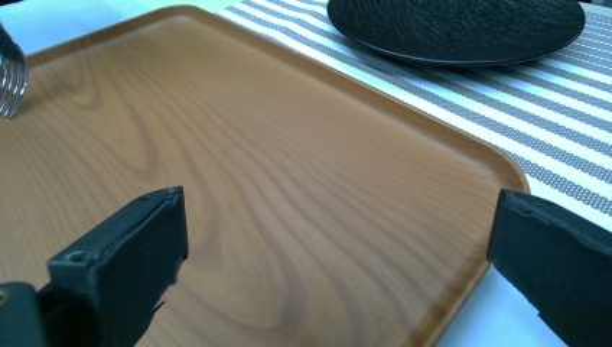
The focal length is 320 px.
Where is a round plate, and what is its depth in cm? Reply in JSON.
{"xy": [462, 32], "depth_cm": 27.1}
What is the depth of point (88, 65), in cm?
28.5
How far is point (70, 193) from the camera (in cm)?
18.4
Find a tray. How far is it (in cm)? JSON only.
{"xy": [341, 190], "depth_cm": 17.2}
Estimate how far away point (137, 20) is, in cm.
32.5
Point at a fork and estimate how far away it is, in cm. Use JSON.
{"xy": [18, 68], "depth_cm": 23.8}
